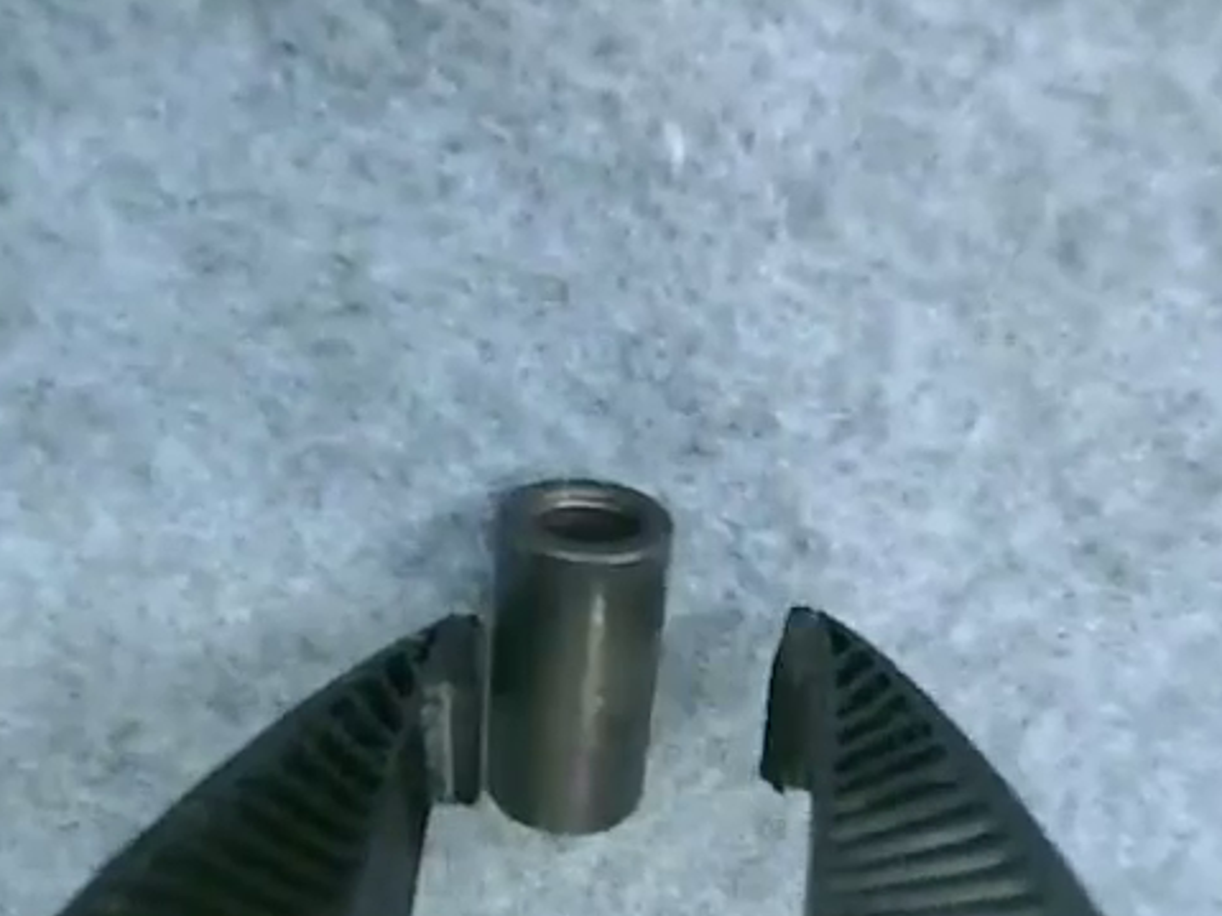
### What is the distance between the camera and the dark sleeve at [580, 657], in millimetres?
~106 millimetres

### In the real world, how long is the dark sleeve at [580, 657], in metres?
~0.034 metres

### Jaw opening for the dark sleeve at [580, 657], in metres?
~0.016 metres

